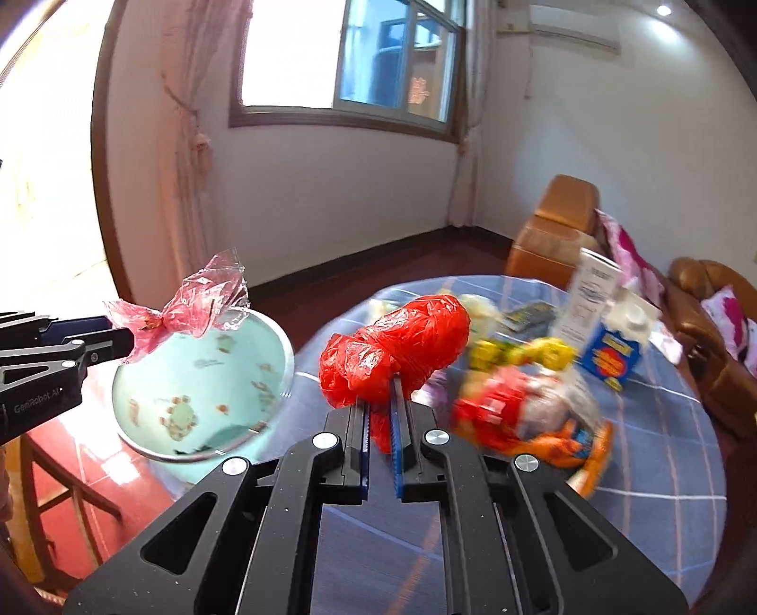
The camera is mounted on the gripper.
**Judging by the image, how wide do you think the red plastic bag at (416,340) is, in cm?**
About 3.7 cm.

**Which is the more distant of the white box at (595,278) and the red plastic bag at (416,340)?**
Looks like the white box.

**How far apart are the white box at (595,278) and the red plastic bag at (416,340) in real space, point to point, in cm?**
28.9 cm

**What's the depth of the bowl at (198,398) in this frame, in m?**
Estimated at 0.376 m.

